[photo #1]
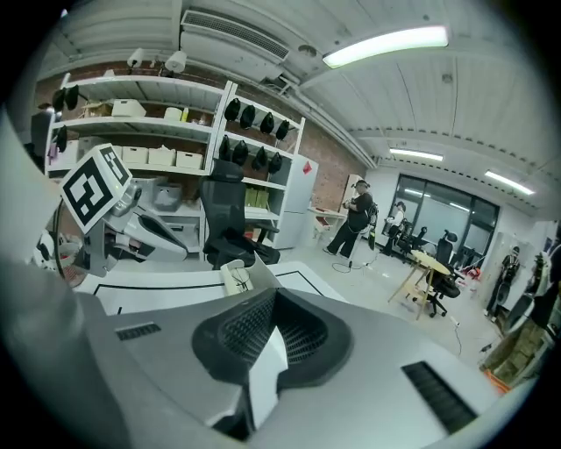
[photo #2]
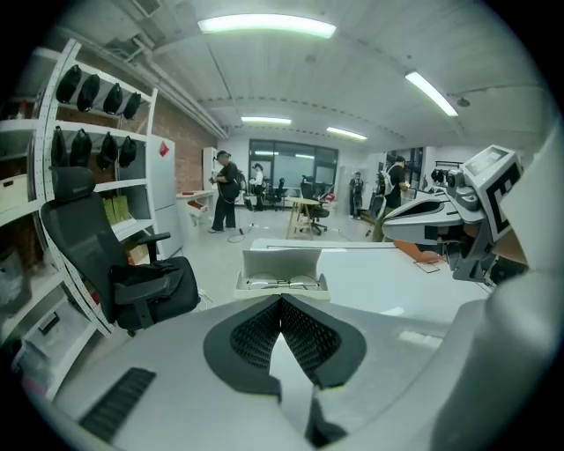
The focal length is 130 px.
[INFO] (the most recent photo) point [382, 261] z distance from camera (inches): 13.5
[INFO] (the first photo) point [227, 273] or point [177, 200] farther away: point [177, 200]
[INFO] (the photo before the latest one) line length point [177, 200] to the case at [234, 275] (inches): 49.3
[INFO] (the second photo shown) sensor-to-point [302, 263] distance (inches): 10.3
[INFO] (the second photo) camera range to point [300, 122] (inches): 134.4
